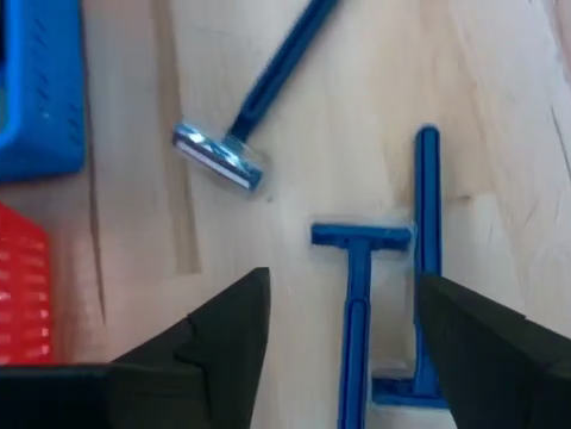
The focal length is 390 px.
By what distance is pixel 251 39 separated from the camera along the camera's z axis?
0.614 ft

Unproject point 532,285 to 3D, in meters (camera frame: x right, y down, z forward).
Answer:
(0.101, 0.029, 0.151)

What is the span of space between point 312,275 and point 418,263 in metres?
0.043

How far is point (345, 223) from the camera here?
0.536ft

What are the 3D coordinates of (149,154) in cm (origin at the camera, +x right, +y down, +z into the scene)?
(-6.2, -2.7, 17.9)

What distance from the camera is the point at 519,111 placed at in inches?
6.58

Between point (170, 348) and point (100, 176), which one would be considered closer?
point (170, 348)

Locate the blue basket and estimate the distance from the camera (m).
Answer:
(44, 95), 0.145 m

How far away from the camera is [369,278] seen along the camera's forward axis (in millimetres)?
148

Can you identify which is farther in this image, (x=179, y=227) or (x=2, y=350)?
(x=179, y=227)

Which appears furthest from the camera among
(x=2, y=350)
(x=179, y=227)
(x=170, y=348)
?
(x=179, y=227)

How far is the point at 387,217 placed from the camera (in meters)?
0.162

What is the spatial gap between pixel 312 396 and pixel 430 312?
0.078 metres

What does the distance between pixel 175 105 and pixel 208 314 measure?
13.2 cm

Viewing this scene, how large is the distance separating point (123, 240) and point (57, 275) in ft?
0.103

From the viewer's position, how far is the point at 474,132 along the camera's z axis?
16.7cm

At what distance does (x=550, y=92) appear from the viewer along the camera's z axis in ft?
0.551

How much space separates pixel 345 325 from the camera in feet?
0.480
